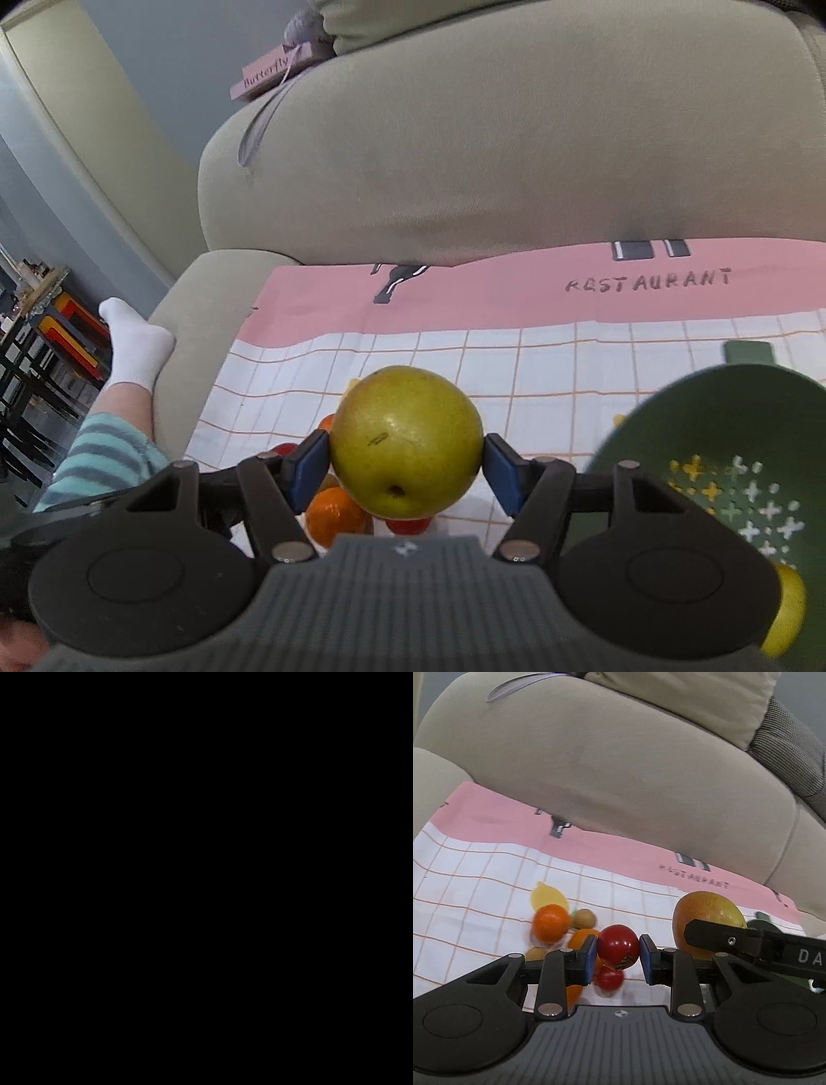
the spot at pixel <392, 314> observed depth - 15.6 inches
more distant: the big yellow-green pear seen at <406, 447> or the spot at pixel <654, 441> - The spot at pixel <654, 441>
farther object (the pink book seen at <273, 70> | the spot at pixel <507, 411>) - The pink book seen at <273, 70>
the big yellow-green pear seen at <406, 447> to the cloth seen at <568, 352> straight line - 8.4 inches
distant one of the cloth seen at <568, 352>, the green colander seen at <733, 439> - The cloth
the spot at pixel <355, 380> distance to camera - 14.2 inches
